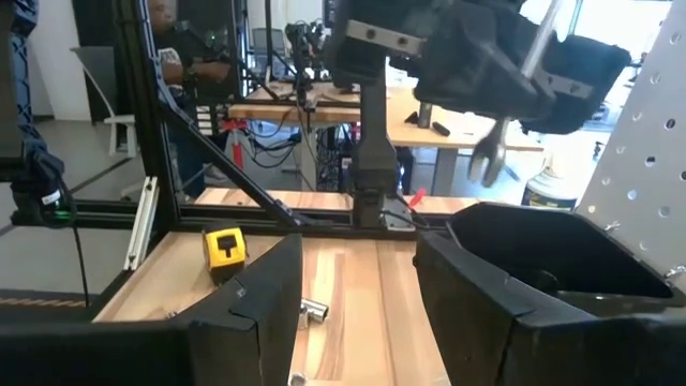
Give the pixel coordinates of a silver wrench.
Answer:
[492, 146]

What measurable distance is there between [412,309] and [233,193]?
0.471 m

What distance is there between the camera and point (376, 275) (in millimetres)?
540

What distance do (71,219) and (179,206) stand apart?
0.654 ft

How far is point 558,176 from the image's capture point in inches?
18.20

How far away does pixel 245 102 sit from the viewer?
75.77 inches

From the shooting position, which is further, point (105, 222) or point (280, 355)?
point (105, 222)

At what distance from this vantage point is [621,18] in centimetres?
313.5

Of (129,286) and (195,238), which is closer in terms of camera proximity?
(129,286)

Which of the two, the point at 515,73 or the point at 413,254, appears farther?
the point at 413,254

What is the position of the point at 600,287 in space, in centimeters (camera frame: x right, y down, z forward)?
(18.8, 7.0, 24.9)

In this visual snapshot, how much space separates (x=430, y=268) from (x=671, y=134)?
23.6 cm

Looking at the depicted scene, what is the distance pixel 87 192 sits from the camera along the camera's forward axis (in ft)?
8.548

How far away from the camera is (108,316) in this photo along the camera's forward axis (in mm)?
442

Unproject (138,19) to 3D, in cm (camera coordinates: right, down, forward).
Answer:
(-28.4, -24.0, 48.6)

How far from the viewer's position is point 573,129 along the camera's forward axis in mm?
239

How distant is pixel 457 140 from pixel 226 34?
4.379 ft

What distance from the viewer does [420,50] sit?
21.3 cm
